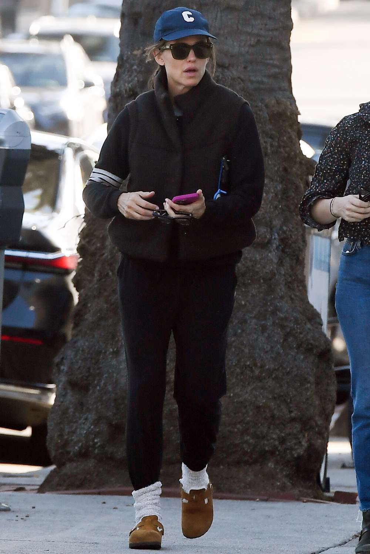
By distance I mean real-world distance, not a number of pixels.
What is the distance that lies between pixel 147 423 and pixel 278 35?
409cm

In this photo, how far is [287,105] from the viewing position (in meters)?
11.9

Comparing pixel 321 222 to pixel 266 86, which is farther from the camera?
pixel 266 86

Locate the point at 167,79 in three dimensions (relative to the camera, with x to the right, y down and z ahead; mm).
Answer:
(-65, -719, 8437)

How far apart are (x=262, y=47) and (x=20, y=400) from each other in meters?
2.82

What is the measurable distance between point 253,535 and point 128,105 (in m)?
1.81

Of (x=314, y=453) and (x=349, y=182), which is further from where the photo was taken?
(x=314, y=453)

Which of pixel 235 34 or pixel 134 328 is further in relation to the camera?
pixel 235 34

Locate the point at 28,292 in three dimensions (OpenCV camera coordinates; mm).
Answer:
(-898, 90, 13320)

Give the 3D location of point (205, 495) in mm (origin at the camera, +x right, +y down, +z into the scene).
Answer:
(74, 807, 8562)

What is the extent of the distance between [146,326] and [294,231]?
148 inches

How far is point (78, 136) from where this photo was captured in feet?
110

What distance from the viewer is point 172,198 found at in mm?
8094

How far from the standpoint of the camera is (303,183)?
1212 cm

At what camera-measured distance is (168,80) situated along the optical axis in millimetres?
8391

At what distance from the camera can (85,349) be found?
11.8 meters

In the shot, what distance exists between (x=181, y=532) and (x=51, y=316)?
4.41 meters

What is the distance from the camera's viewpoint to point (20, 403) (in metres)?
13.4

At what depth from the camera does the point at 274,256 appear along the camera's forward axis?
11687 mm

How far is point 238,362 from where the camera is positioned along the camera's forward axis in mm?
11336

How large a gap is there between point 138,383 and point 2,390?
525 cm
